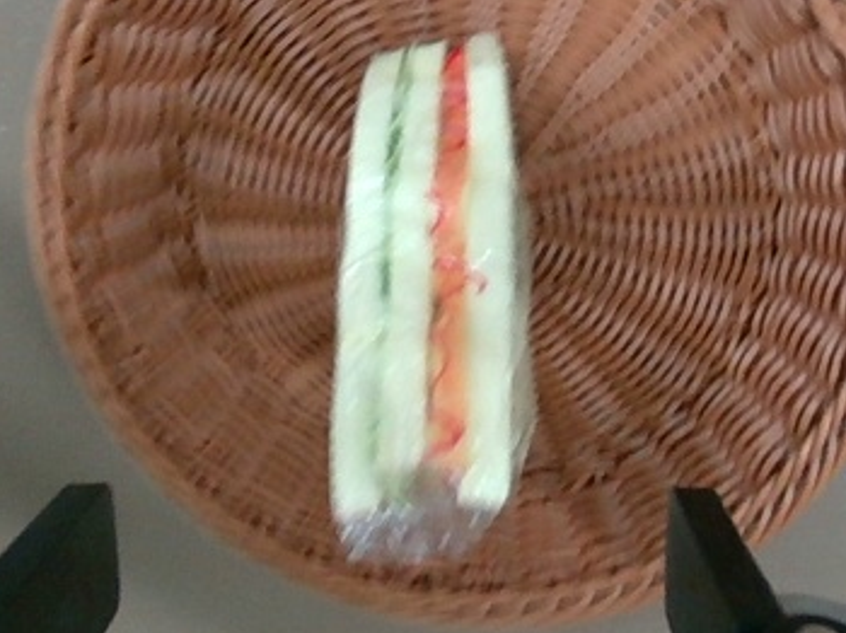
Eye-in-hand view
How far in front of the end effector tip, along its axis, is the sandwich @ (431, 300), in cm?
Approximately 10.7cm.

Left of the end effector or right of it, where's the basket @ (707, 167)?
Right for the basket @ (707, 167).

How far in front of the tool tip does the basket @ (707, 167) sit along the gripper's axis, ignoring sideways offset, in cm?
Estimated 17.2cm.

